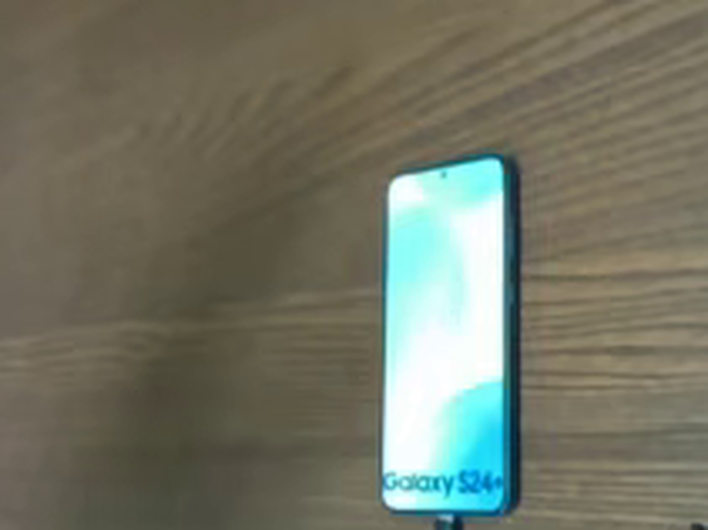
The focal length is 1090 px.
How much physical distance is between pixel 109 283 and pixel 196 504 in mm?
160

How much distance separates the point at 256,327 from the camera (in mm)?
604

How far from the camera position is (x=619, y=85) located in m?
0.454

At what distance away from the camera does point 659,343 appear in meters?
0.424

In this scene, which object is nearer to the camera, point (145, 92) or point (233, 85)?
point (233, 85)

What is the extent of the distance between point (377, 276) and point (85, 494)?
259 millimetres

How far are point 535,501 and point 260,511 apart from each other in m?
0.175

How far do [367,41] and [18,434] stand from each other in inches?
14.18

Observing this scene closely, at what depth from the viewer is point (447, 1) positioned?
0.536 m

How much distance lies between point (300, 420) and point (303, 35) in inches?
8.18

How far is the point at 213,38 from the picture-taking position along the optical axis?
0.669 meters

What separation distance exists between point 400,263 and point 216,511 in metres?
0.181

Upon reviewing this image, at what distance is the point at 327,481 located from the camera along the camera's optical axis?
0.550 metres

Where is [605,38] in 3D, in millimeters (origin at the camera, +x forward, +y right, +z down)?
(463, 109, -99)

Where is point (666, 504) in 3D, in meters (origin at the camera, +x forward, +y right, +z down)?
(0.412, 0.121, 0.094)

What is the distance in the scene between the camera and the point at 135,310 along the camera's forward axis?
68.5cm

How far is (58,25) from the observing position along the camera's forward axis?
798 millimetres

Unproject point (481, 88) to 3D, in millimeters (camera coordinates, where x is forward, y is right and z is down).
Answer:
(511, 60, -83)

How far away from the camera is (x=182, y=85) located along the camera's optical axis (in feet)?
2.244
